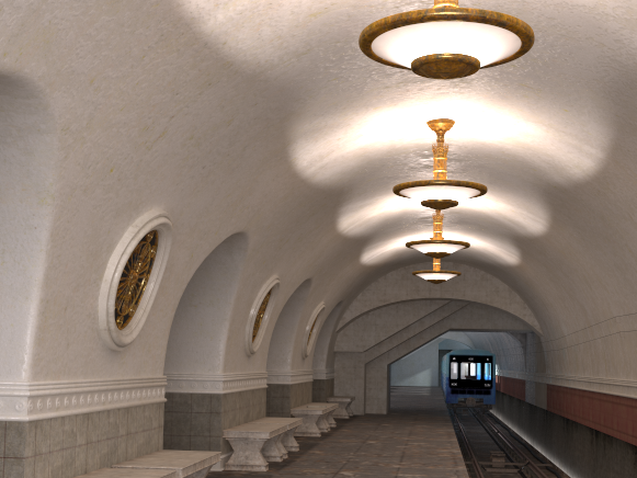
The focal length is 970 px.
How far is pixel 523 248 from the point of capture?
17902mm

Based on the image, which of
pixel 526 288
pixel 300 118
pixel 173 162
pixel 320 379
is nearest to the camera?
pixel 173 162

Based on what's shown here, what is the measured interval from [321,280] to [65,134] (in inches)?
488

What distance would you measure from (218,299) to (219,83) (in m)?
5.42

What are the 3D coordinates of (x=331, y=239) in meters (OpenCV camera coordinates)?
(0.21, 0.01, 15.69)

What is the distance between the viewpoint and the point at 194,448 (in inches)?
482

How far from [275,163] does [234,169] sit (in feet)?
3.01

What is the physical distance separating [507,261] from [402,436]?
4.64 m

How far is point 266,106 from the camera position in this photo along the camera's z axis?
8.30 m

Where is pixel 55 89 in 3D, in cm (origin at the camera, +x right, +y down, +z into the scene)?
(-147, -83, 549)

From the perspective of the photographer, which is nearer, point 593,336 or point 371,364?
point 593,336

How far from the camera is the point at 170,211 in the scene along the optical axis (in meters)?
8.38

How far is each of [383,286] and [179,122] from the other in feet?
58.6

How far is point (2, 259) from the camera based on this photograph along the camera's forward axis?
6420mm

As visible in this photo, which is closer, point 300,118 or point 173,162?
point 173,162

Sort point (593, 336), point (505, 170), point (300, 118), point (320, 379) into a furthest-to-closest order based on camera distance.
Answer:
point (320, 379) → point (593, 336) → point (505, 170) → point (300, 118)

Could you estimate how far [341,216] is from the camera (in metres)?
14.5

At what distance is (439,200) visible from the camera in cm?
1024

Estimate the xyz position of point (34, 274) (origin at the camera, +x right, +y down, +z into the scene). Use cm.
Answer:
(-187, 24, 642)

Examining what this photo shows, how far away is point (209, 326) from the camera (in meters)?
12.4

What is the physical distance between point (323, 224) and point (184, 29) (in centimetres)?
823

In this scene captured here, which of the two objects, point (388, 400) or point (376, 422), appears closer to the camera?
point (376, 422)

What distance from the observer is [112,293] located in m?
7.58
